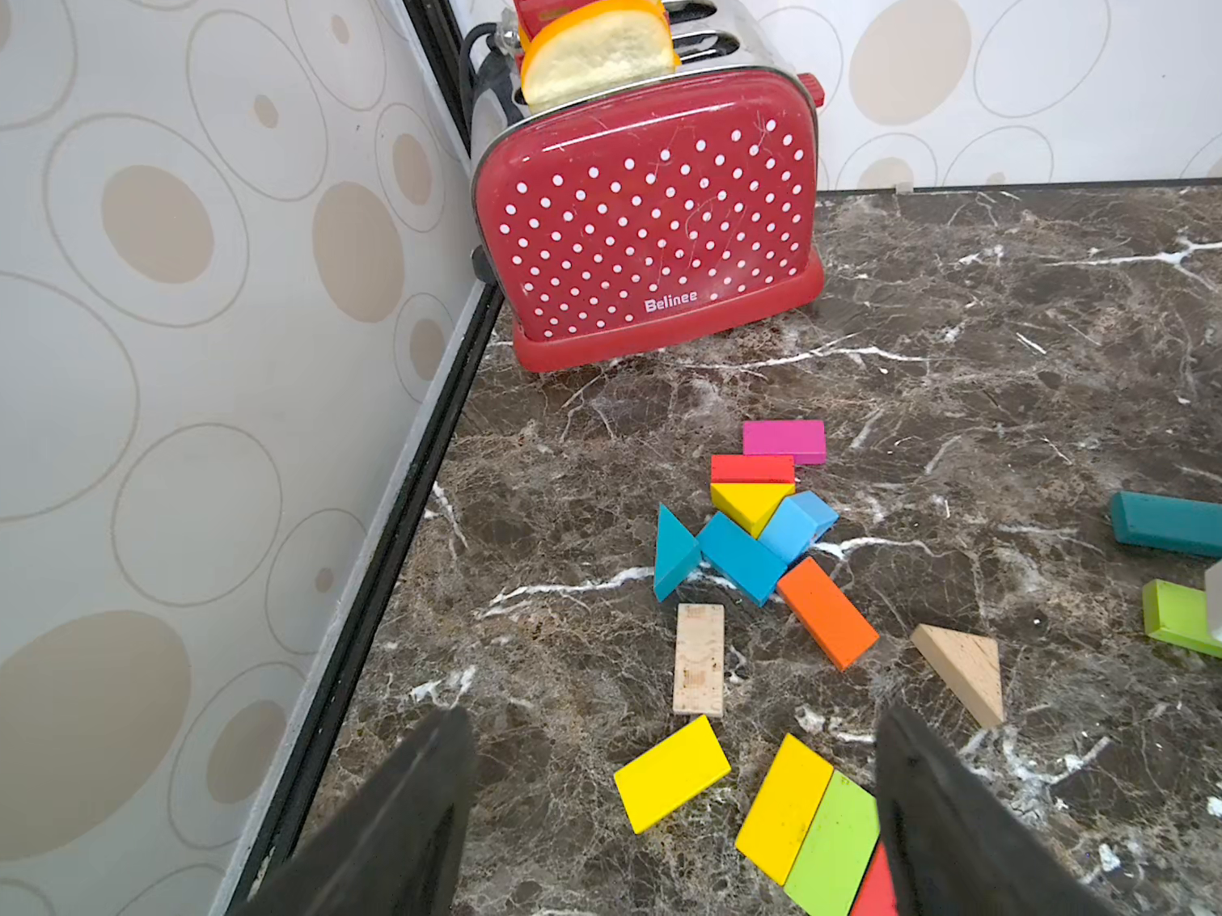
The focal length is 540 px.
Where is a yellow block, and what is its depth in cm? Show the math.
Location: (682, 766)
Endpoints: (623, 805), (718, 742)
Apparent size = √((718 - 623)² + (805 - 742)²) = 114 px
True size ≈ 6.0 cm
Depth = focal length · true size / apparent size = 540 · 6.0 / 114 = 28.4 cm
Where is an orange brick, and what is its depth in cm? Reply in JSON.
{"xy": [838, 627], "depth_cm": 32.7}
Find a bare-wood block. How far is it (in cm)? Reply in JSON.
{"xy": [698, 641], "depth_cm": 33.5}
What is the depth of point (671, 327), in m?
0.460
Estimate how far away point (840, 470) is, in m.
0.399
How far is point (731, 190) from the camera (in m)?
0.382
